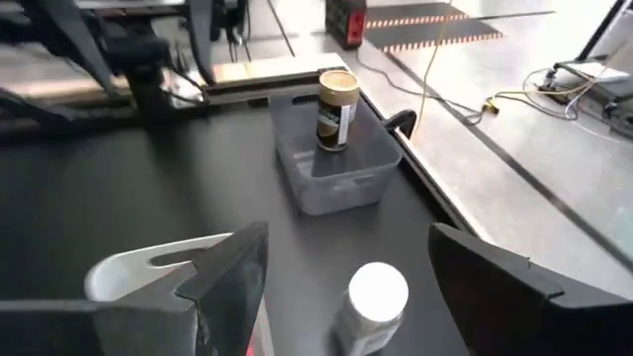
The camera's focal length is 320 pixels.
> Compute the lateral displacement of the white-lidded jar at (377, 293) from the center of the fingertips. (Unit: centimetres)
The off-center distance of the white-lidded jar at (377, 293) from the gripper centerline is 3.4 centimetres to the right.
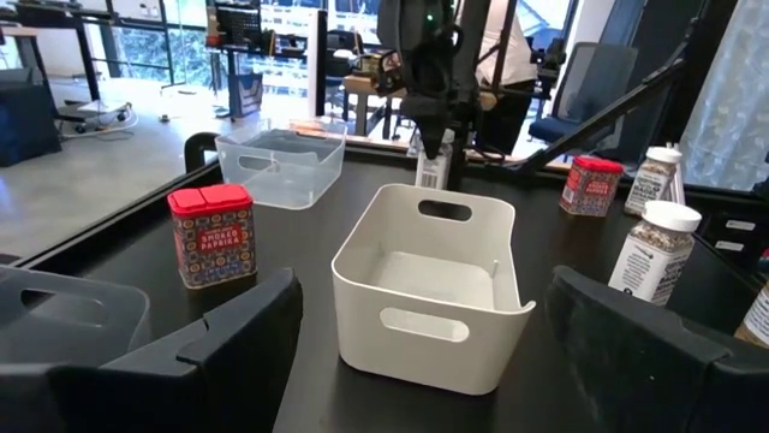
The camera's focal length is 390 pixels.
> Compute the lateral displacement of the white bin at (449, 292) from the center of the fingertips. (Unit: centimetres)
The off-center distance of the white bin at (449, 292) from the gripper centerline is 5.6 centimetres to the right.
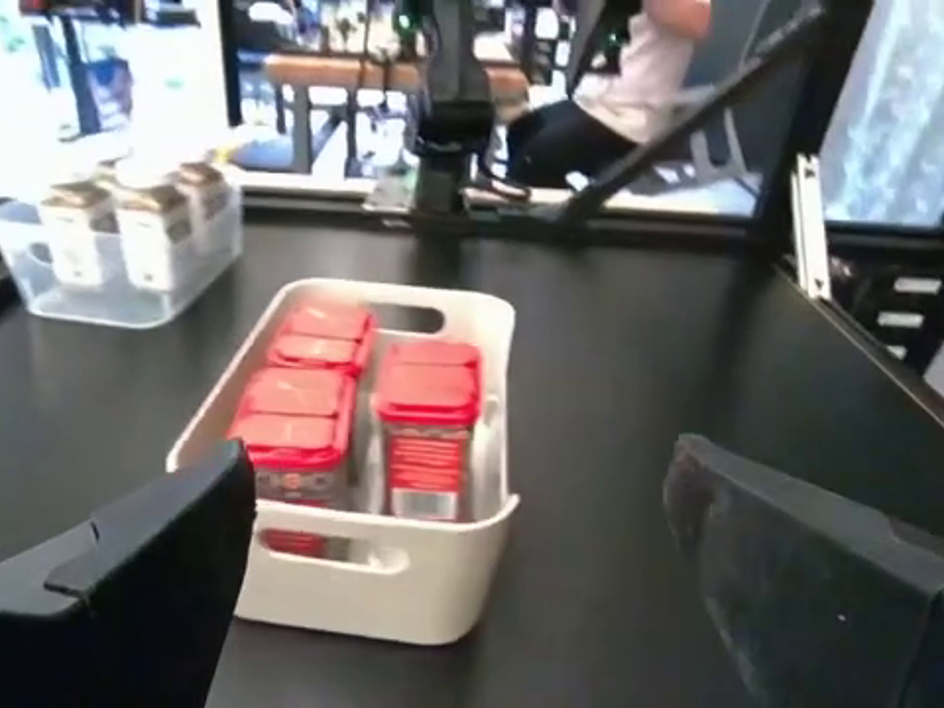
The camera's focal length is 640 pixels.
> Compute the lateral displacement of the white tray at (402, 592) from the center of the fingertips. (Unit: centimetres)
The off-center distance of the white tray at (402, 592) from the gripper centerline is 1.0 centimetres to the left.
